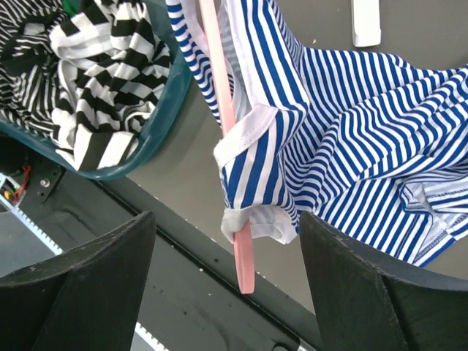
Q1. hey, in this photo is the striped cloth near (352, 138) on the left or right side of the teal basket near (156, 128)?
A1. right

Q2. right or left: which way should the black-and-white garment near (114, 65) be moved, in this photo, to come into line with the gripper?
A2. right

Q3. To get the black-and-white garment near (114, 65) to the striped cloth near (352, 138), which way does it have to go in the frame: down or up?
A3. down

